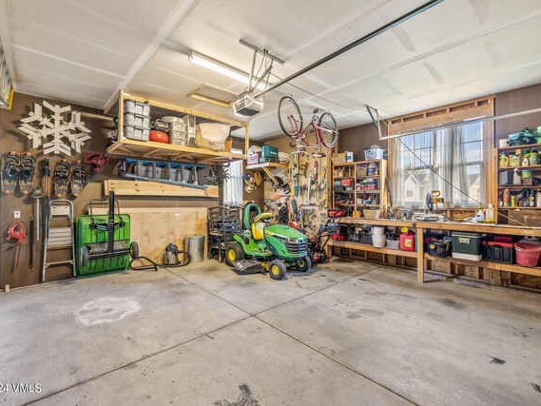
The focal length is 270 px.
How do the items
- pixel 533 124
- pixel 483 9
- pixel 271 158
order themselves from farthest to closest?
pixel 271 158 > pixel 533 124 > pixel 483 9

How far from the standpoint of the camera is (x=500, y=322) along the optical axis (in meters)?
2.96

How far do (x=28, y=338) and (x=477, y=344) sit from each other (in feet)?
14.5

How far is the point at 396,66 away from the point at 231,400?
419cm

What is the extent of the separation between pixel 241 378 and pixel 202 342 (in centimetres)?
69

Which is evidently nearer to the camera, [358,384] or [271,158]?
[358,384]

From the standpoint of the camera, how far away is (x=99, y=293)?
400cm

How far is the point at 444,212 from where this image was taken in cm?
493

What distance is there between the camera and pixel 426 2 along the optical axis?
7.84 feet

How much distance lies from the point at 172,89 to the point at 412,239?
4.96 meters

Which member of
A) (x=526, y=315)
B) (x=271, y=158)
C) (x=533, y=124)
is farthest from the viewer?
(x=271, y=158)

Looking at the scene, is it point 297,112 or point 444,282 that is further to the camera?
point 297,112

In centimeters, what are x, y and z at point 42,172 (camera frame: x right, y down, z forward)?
(-393, -53, 470)

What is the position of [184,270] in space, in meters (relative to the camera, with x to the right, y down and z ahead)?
(-1.68, 1.33, 5.28)

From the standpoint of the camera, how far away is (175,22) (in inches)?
109

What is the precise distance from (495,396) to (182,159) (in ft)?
20.0

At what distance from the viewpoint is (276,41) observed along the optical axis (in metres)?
3.06

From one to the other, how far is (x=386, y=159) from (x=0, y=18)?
20.3ft

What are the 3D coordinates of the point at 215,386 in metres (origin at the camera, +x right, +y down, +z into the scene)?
(-0.41, 1.36, 1.98)

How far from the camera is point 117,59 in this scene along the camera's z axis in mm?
3517

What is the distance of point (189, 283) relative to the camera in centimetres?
443

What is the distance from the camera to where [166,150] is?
5075 mm
